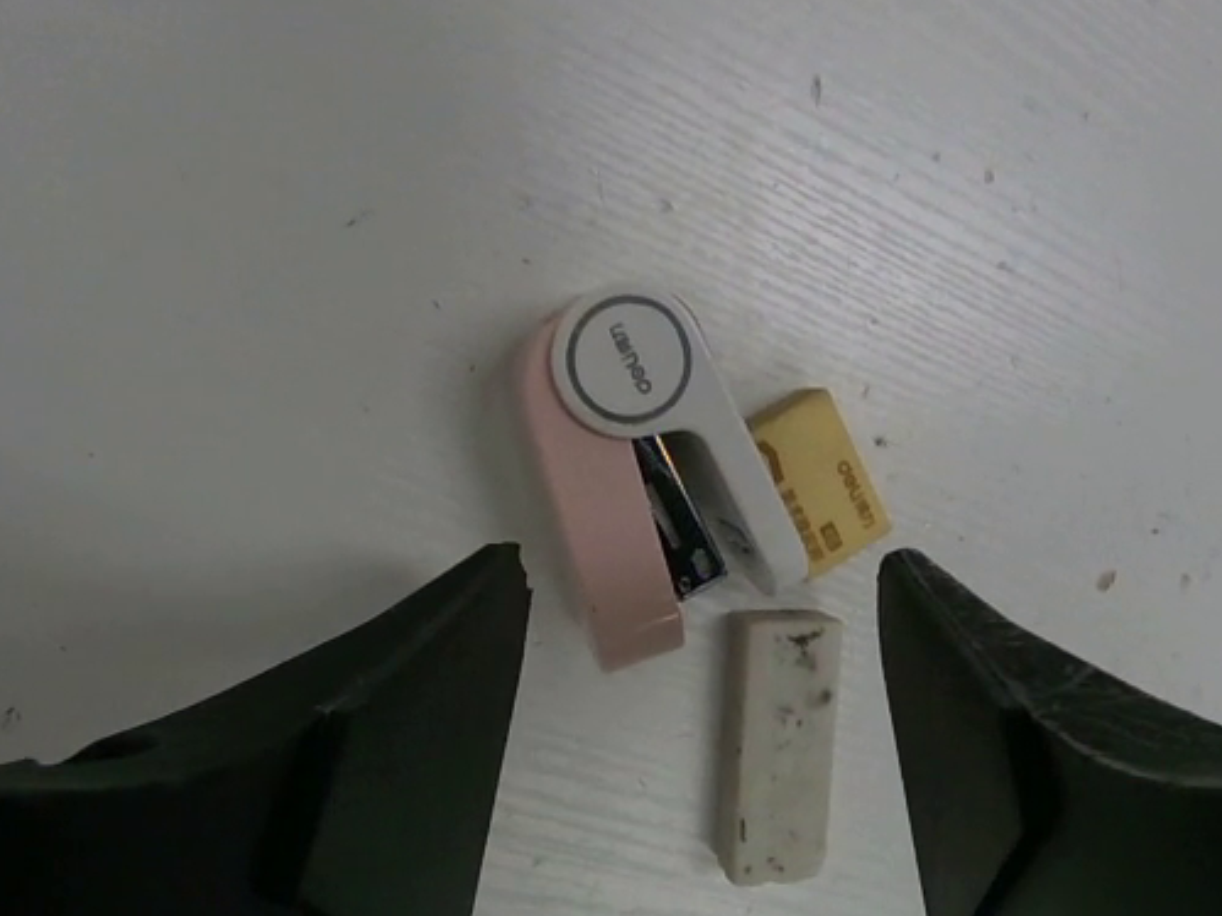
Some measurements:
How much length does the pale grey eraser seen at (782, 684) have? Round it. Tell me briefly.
close to 5 cm

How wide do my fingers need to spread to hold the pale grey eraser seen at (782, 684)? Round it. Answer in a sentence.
My estimate is 2 cm.

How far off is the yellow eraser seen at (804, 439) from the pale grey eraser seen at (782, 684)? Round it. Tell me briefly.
Somewhere around 5 cm.

